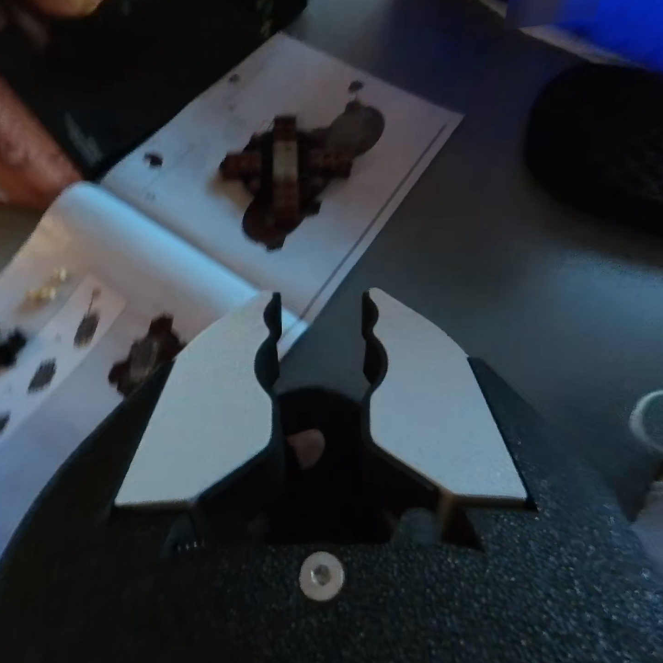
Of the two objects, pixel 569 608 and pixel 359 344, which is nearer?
pixel 569 608

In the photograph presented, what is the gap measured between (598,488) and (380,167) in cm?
23.9

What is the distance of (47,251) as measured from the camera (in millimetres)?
223

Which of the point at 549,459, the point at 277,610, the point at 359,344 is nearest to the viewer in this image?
the point at 277,610

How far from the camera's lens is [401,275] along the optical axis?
0.23 meters

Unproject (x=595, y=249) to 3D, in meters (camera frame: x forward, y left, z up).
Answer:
(0.240, -0.169, 0.053)

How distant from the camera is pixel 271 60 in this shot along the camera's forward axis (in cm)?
28.6

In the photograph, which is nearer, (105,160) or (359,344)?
(359,344)

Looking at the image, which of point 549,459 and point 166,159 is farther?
point 166,159

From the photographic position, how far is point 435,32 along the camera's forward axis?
0.30m

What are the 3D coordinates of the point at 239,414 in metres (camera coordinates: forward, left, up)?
(0.079, 0.020, -0.017)

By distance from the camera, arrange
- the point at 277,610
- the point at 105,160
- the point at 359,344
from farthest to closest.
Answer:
the point at 105,160 > the point at 359,344 > the point at 277,610

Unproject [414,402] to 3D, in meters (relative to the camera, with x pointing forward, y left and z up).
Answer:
(0.082, -0.018, -0.015)

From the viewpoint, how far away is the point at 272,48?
0.29 meters

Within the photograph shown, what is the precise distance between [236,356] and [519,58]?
348mm

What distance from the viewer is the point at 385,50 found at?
0.963 feet

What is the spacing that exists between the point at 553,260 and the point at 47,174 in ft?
1.05

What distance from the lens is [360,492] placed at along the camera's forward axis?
0.18 metres

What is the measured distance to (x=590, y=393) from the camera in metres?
0.21

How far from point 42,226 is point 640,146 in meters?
0.39

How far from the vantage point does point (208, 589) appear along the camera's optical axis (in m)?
0.05

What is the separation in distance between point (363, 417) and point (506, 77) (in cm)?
32.6

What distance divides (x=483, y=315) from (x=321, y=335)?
99mm
